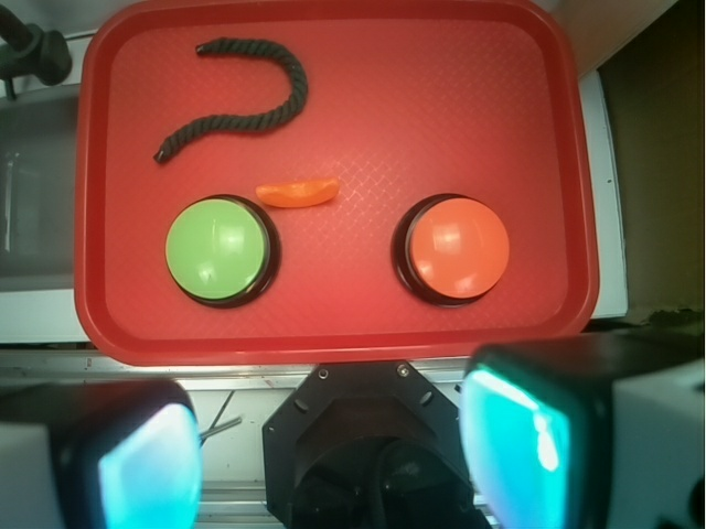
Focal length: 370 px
range to the point at (434,63): 11.9 inches
the point at (528,283) z-depth: 11.5 inches
the point at (527,186) camera distance: 11.6 inches
the point at (299,98) distance to camera: 11.5 inches
real distance the point at (299,98) to the point at (333,220): 4.1 inches
